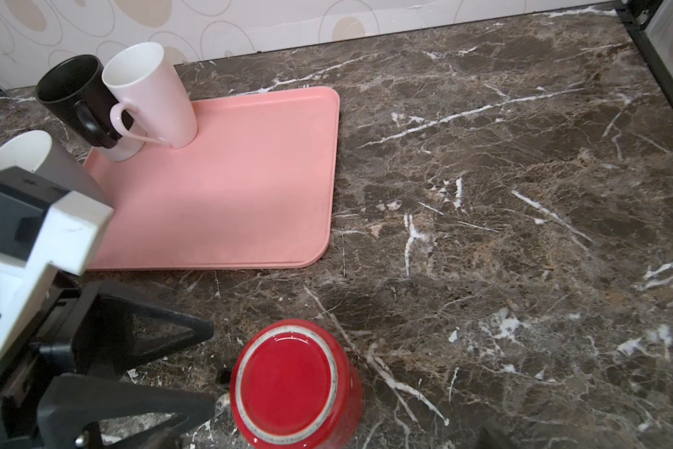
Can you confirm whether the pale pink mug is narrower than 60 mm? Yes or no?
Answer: No.
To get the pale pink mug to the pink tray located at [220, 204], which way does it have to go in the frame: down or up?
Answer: Down.
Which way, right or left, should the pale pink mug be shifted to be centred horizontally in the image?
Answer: Right.
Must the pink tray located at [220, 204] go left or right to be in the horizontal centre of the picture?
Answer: Right.
